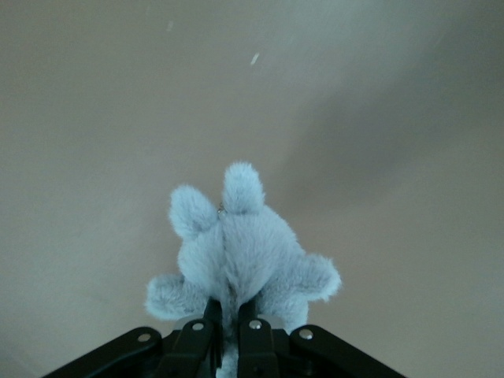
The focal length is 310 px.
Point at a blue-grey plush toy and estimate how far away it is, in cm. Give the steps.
Pixel: (240, 253)
Opposite edges: (165, 319), (283, 220)
Span in pixels = sqrt((283 - 165)**2 + (319 - 220)**2) = 154 px
Actual span ~ 7.7 cm
Depth = focal length * actual span / span in pixels = 310 * 7.7 / 154 = 15.5 cm
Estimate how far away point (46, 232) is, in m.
0.34
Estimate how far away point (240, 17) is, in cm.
28.2
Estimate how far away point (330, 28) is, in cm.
28.1
